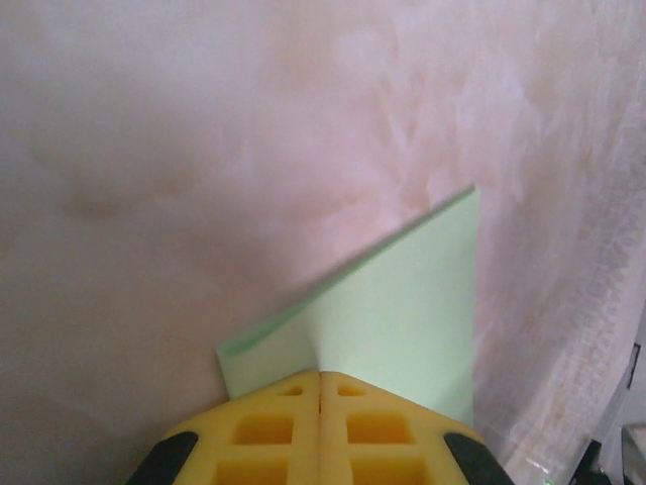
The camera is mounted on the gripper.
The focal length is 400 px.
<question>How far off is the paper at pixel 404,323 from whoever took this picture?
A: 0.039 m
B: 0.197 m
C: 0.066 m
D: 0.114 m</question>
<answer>D</answer>
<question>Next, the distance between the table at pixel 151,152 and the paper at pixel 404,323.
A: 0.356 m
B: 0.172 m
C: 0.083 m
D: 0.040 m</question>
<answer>C</answer>
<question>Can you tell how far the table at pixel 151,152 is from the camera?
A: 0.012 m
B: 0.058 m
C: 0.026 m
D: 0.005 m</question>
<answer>B</answer>
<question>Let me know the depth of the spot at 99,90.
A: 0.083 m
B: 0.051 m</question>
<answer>B</answer>
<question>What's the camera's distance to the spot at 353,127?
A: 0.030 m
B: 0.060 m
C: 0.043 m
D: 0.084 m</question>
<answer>D</answer>
